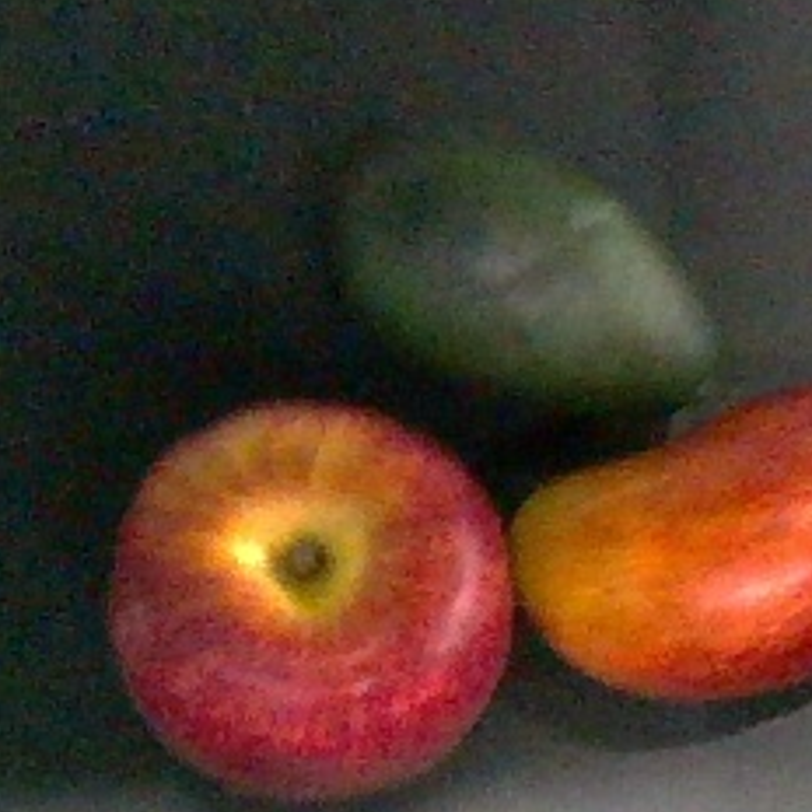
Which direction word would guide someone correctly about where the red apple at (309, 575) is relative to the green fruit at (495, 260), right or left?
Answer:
left
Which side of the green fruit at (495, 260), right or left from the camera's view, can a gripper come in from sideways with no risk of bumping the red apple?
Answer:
right
